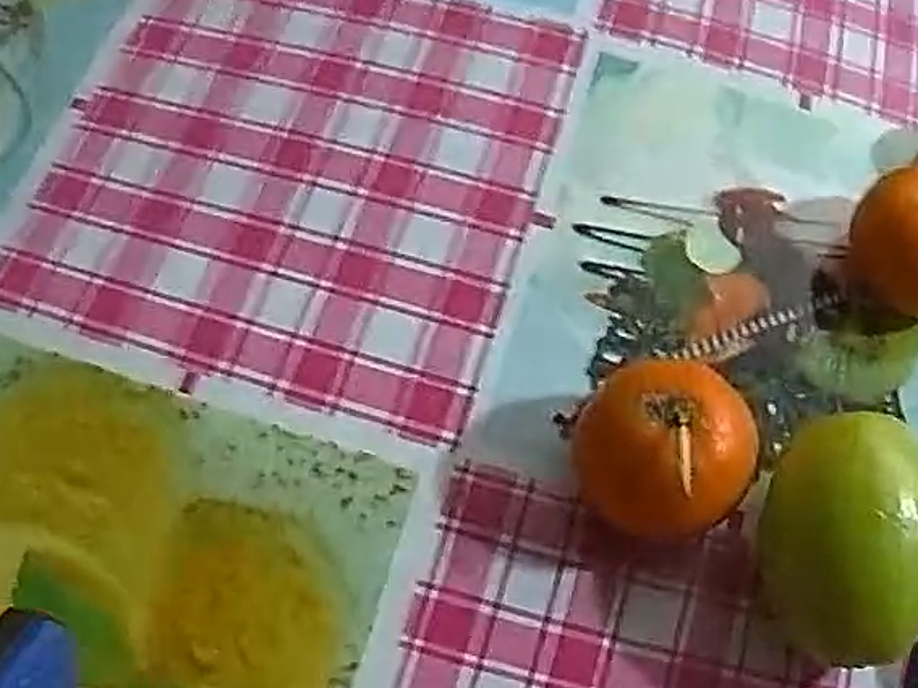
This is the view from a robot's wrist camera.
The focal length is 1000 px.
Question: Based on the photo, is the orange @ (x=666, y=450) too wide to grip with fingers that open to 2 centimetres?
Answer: yep

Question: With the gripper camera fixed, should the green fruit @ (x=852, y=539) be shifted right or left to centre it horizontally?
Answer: left

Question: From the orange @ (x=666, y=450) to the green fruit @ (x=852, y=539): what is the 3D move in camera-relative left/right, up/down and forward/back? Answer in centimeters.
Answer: 3.4 centimetres right / 1.6 centimetres down / 1.0 centimetres back

